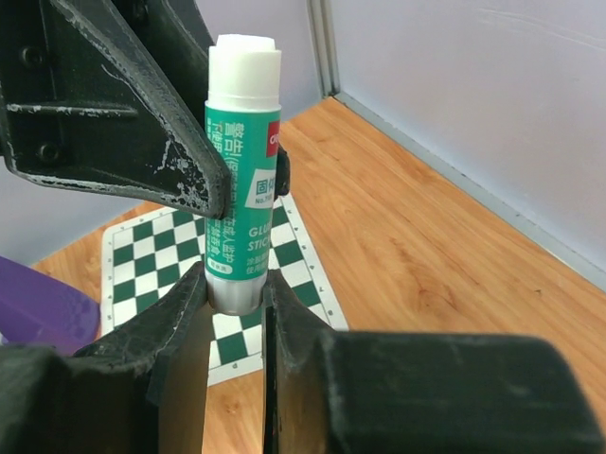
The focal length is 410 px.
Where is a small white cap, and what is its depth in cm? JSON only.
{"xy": [242, 56], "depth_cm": 9.2}
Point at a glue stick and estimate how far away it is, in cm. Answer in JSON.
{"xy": [242, 108], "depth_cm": 9.7}
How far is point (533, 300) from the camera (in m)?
0.47
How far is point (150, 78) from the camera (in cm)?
10.5
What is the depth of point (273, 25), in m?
0.71
